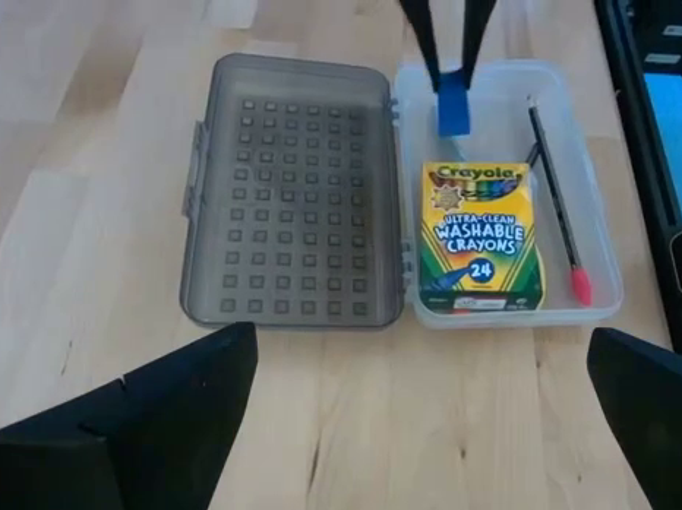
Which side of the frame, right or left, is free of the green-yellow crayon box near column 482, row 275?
Left
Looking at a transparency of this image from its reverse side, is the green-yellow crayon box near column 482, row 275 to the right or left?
Left
